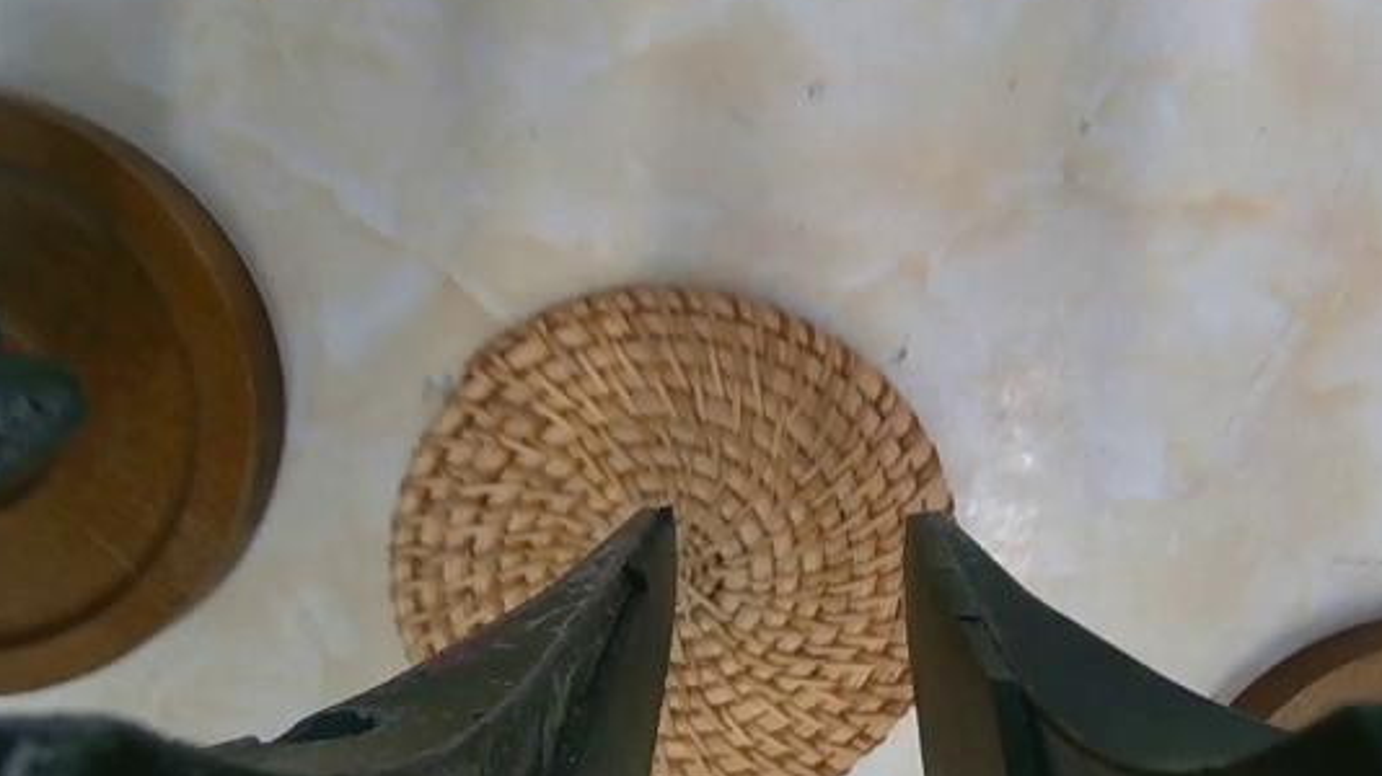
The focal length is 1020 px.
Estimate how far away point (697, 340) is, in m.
0.185
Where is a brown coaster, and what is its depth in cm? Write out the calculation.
Location: (117, 278)
Edges: (134, 151), (134, 645)
Apparent size = 645 − 151 = 494 px
Physical size ≈ 8.8 cm
Distance from the camera = focal length × physical size / apparent size = 1020 × 8.8 / 494 = 18.2 cm
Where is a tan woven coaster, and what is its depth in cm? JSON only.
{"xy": [702, 402], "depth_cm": 18.6}
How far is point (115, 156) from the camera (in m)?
0.168
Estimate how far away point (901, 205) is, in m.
0.188
